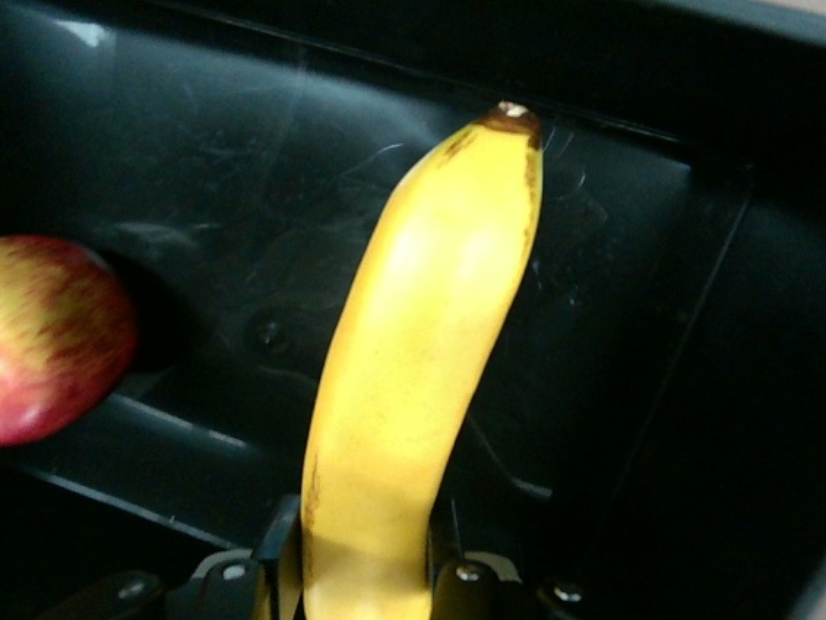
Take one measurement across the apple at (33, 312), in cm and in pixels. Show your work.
Physical size ≈ 7.2 cm
Endpoints: (33, 236), (33, 440)
Apparent size = 440 - 236 = 204 px
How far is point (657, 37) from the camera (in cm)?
10.9
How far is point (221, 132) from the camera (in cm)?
21.2
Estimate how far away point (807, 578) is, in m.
0.12
